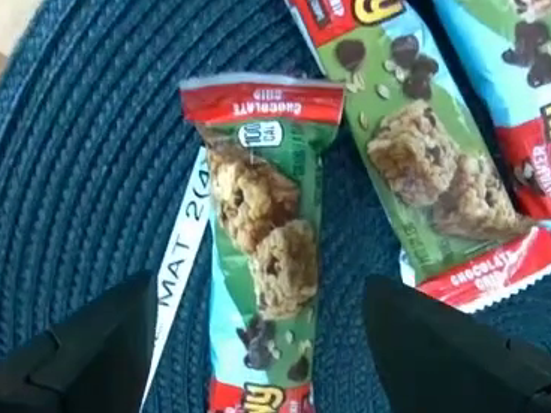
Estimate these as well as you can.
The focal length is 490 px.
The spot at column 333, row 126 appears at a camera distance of 13.6 centimeters.
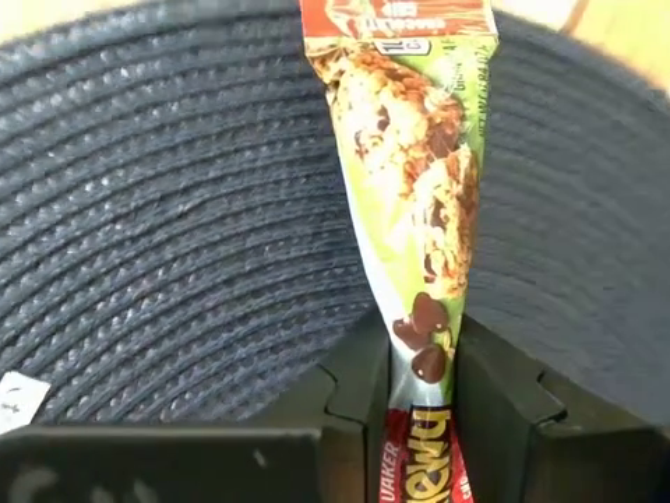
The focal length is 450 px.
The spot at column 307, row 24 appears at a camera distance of 10.0 centimeters.
